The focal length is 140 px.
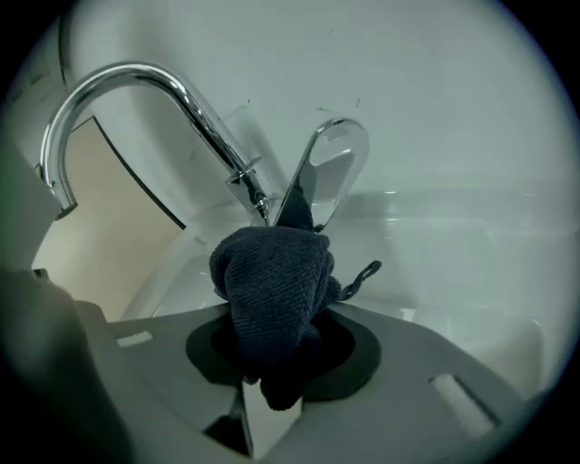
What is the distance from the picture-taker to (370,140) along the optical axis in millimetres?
114

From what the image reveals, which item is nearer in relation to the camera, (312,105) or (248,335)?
(248,335)

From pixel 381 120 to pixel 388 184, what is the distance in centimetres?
7.0

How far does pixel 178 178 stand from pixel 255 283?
1.625 feet

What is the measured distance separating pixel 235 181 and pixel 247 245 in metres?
0.09

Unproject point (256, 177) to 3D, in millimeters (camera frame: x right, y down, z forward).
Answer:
(-34, -56, 140)

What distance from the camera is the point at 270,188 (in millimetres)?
232

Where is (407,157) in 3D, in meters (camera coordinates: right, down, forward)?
(0.123, -0.074, 0.104)

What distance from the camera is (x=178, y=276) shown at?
0.32 meters

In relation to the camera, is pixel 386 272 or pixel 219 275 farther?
pixel 386 272

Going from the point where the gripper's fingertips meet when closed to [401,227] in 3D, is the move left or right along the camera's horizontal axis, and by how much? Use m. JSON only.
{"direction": "right", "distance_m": 0.140}

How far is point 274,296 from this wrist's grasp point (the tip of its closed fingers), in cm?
4.6

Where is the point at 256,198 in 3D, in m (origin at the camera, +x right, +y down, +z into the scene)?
(-0.034, -0.034, 0.145)

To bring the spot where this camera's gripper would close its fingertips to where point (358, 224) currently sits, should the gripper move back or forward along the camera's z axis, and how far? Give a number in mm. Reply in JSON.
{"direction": "forward", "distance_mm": 55}

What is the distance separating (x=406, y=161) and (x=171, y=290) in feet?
1.76

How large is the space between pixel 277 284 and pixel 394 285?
0.423 feet

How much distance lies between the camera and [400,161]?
111 mm

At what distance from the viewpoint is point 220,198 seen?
334 mm

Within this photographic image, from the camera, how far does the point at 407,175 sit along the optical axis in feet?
0.38

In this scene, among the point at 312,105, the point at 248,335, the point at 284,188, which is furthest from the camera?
the point at 284,188

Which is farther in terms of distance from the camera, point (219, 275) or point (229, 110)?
point (229, 110)

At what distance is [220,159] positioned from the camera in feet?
0.40

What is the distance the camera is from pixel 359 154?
0.13 meters

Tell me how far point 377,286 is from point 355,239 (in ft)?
0.20

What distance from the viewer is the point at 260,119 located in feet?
0.48

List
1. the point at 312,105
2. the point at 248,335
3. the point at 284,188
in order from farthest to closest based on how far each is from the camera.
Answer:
1. the point at 284,188
2. the point at 312,105
3. the point at 248,335

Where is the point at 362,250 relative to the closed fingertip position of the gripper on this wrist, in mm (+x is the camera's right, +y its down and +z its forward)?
(95, -28, 40)
